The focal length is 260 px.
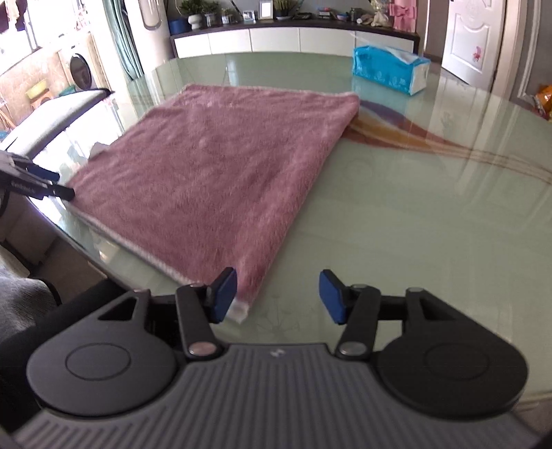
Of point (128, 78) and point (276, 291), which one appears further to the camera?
point (128, 78)

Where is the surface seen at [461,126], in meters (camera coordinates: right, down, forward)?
(0.292, -0.146, 0.316)

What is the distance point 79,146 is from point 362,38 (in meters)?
1.599

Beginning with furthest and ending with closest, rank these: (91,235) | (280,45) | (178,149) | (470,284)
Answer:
(280,45) > (178,149) > (91,235) > (470,284)

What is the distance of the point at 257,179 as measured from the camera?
0.254 metres

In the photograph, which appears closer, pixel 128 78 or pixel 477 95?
pixel 477 95

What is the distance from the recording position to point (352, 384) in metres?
0.046

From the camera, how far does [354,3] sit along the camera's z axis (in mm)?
1288

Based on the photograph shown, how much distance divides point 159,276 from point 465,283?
0.252 metres

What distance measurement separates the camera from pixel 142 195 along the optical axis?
10.06 inches

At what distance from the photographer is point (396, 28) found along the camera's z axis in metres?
1.199

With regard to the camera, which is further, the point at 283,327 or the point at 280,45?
the point at 280,45

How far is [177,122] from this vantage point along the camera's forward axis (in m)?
0.359

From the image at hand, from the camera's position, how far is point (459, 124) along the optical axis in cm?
31.8

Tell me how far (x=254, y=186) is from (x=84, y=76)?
10.214 feet

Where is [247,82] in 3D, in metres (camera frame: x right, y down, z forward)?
(-0.060, -0.266, 0.455)

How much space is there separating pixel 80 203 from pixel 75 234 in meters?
0.051

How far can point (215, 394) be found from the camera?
43 mm

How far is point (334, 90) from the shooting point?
399mm

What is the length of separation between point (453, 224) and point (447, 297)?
77mm

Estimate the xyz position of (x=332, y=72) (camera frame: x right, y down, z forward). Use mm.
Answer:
(113, -302, 466)

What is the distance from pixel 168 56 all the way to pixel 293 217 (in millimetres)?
2483

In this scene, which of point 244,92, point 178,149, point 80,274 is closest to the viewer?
point 178,149
